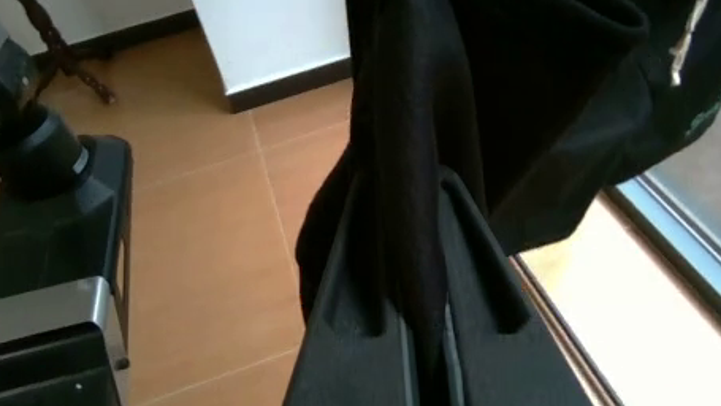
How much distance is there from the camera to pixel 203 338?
1.287m

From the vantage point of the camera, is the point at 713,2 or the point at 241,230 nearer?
the point at 713,2

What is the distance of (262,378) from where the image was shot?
1.200 meters

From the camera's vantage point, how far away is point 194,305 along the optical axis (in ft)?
4.436

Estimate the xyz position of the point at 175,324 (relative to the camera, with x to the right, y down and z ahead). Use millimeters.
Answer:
(-476, 311, 1322)

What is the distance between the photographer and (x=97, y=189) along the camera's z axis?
1.813 feet

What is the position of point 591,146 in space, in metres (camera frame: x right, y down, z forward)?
(0.266, -0.065, 0.585)

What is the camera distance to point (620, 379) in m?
1.108

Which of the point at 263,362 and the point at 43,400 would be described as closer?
the point at 43,400

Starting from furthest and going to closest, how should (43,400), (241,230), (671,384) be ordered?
(241,230)
(671,384)
(43,400)

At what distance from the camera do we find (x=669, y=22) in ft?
1.551

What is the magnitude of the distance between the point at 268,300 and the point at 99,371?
89.3 cm

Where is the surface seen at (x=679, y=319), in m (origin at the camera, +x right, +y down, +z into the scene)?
(0.735, 0.269, 1.169)

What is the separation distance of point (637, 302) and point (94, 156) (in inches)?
46.82

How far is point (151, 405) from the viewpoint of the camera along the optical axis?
1.198 metres

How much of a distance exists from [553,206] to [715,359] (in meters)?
0.752

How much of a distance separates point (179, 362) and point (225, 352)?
0.378ft

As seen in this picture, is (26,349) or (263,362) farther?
(263,362)

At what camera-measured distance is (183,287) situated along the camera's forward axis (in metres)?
1.390

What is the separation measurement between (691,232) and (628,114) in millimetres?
940

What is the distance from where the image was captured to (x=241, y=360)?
123.6 centimetres

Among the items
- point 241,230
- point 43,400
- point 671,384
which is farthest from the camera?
point 241,230

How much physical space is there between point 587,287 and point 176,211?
3.885 feet
